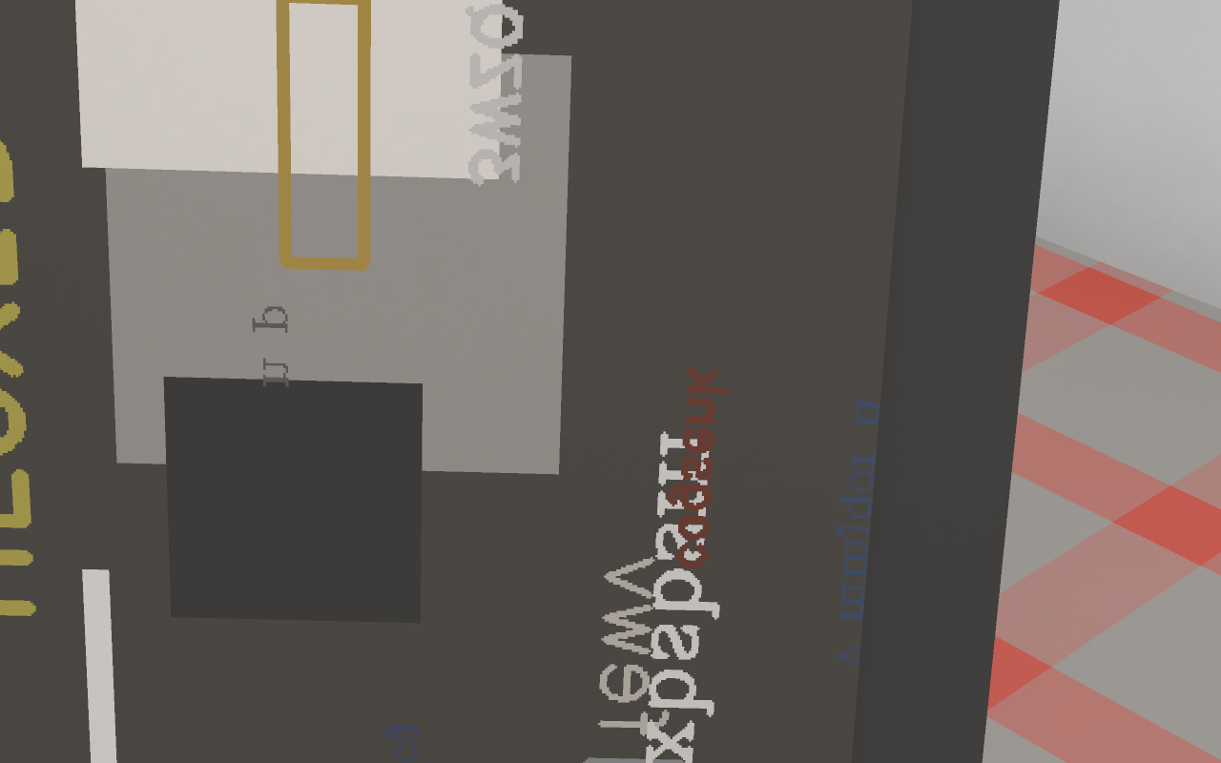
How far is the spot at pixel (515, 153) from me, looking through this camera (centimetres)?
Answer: 14.6
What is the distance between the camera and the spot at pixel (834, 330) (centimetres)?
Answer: 15.1
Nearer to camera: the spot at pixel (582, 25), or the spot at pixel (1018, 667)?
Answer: spot at pixel (582, 25)
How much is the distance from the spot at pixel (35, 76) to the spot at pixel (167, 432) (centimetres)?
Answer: 2.4
